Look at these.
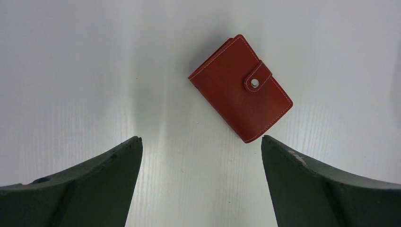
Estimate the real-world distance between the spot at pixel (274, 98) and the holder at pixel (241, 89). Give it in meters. 0.040
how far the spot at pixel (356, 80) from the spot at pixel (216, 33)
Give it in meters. 0.205
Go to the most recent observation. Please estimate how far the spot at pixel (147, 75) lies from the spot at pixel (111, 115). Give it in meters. 0.060
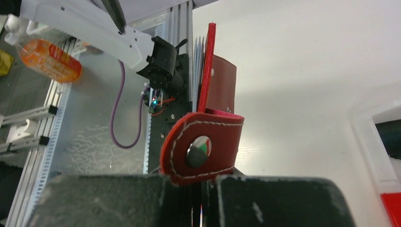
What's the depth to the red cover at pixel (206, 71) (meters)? 0.099
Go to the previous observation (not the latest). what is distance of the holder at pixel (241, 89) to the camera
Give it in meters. 0.224
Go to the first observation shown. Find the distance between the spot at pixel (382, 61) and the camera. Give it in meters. 0.283
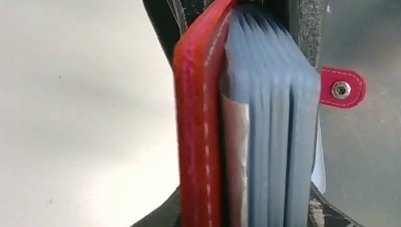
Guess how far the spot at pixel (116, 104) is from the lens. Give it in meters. 0.504
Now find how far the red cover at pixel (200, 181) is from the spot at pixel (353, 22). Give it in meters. 0.664
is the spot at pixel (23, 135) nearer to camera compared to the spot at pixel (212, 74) no
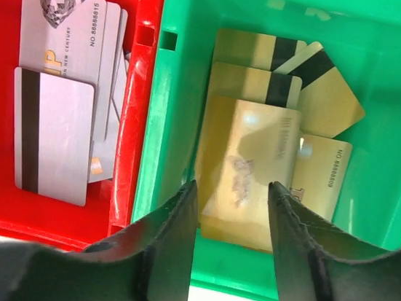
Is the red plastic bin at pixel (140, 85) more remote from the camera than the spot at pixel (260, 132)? no
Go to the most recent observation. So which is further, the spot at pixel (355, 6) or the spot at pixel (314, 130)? spot at pixel (314, 130)
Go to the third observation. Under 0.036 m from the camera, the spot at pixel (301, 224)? no
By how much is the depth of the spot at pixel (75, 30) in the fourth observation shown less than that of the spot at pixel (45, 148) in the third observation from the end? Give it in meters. 0.445
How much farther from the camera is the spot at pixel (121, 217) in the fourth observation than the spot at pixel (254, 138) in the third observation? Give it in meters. 0.076
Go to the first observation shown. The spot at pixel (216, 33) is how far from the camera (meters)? 0.241
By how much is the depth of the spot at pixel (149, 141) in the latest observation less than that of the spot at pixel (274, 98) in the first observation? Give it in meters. 0.094
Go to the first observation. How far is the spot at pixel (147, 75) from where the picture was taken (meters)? 0.232
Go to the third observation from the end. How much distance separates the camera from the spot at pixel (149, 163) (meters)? 0.481
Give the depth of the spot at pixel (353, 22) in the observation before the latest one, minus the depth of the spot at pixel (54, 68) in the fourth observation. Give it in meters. 0.465
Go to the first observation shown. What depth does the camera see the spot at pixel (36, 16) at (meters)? 0.207
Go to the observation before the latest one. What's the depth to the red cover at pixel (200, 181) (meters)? 0.074
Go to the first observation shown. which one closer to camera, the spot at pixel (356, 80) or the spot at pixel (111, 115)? spot at pixel (111, 115)
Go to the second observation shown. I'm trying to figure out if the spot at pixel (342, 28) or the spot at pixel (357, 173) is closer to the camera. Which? spot at pixel (357, 173)
